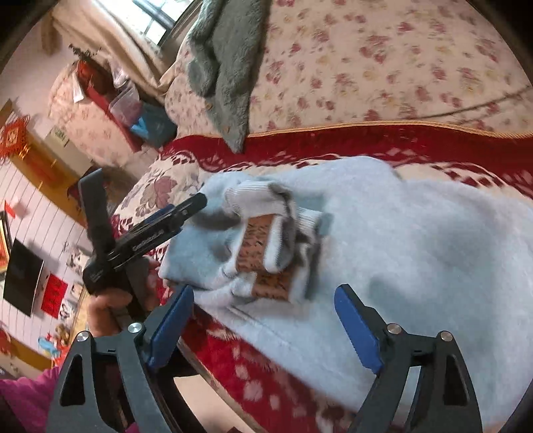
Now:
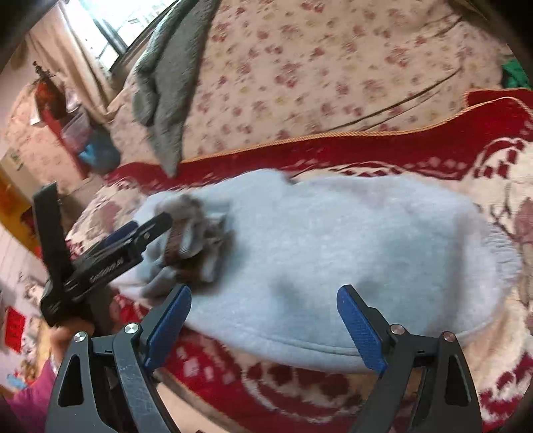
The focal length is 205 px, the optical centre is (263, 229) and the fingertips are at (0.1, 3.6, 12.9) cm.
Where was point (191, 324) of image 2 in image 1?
[258, 345]
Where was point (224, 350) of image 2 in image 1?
[300, 382]
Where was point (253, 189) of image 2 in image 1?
[353, 183]
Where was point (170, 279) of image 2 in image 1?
[243, 295]
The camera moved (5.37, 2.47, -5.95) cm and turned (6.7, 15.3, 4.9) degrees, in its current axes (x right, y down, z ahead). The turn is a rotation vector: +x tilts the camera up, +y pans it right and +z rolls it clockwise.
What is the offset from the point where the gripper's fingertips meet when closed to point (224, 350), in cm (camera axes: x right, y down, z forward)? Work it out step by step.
Same point in image 1: (300, 382)
Lens distortion: too large to triangulate
Estimated depth ≈ 20.1 cm
Right of the camera ≈ -4.5 cm
Down from the camera ≈ 13.9 cm
Offset = (right, down, depth) − fingertips = (-4.5, 13.9, 20.1) − (0.1, 3.6, 12.9) = (-4.6, 10.3, 7.2) cm
Is that point where the fingertips would close? no
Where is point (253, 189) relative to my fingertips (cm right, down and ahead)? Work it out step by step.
Same point in image 1: (353, 183)
Lens distortion: too large to triangulate
Estimated depth ≈ 28.5 cm
Right of the camera ≈ -1.5 cm
Down from the camera ≈ -5.7 cm
Offset = (right, down, depth) − fingertips = (-1.5, -5.7, 28.5) − (0.1, 3.6, 12.9) = (-1.6, -9.3, 15.6) cm
Is that point where the fingertips would close? no
